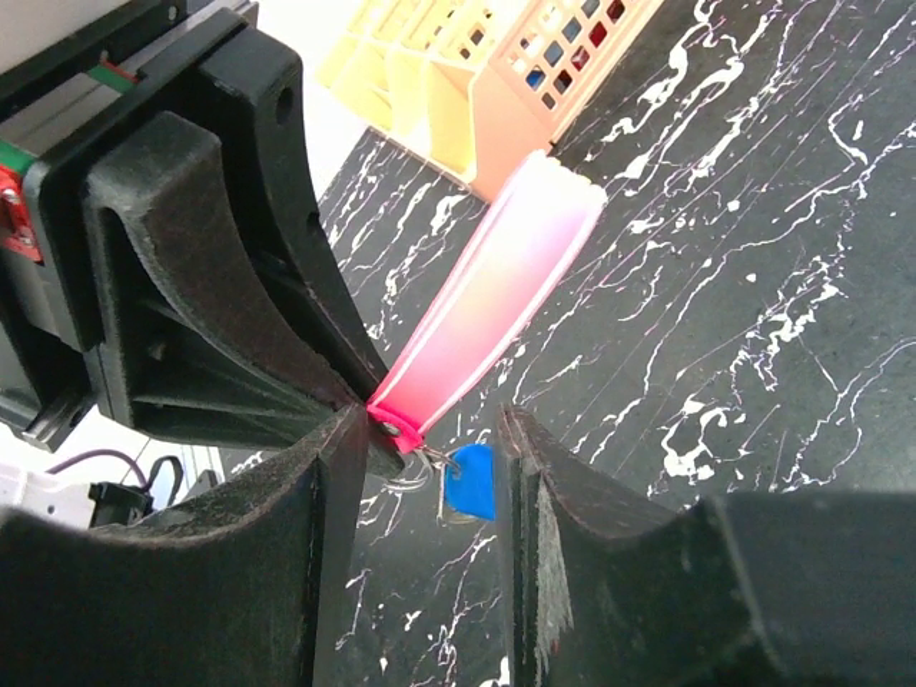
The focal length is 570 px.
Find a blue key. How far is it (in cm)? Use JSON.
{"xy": [468, 485], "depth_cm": 17.2}
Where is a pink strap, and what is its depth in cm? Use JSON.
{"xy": [538, 222], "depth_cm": 11.8}
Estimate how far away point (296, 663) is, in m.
0.082
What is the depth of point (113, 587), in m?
0.042
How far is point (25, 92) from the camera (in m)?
0.086
